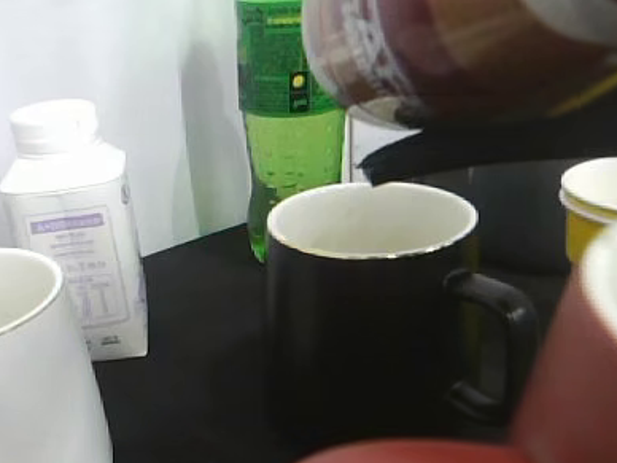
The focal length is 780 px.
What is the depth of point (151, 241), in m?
0.503
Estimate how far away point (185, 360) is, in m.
0.377
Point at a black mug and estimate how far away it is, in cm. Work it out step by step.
Position in the image: (371, 285)
Opposite edges: (267, 320), (527, 297)
Size in pixels = sqrt((527 - 267)^2 + (320 - 297)^2) = 261 px
Actual size: about 9.6 cm
Depth = focal length * actual size / size in pixels = 780 * 9.6 / 261 = 28.7 cm
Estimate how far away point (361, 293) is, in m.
0.277
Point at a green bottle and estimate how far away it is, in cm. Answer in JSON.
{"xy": [293, 120], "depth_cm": 43.2}
